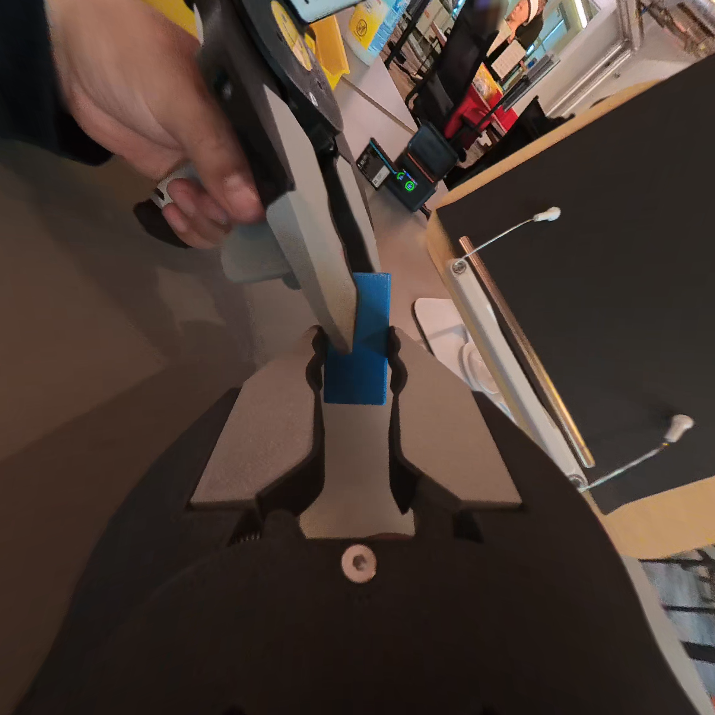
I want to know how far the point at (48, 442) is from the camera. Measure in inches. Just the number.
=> 5.0
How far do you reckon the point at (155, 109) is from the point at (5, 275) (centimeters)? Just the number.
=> 10.8
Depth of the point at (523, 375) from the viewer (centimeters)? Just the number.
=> 24.2
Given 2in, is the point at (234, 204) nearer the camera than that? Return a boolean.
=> false
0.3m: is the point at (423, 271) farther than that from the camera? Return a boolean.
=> true
